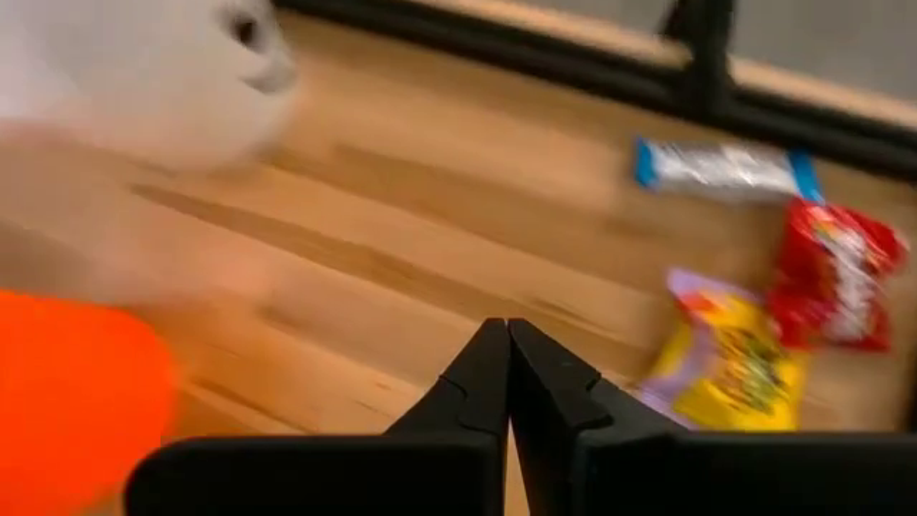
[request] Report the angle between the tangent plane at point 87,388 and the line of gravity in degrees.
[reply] 9 degrees
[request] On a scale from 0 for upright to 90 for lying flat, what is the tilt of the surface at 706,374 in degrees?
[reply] 78 degrees
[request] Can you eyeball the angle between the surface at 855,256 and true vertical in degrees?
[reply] 78 degrees
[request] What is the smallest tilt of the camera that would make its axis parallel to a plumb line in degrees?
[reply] 11 degrees
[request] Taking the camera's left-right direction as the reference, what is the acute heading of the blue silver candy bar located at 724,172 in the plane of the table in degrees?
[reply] 5 degrees
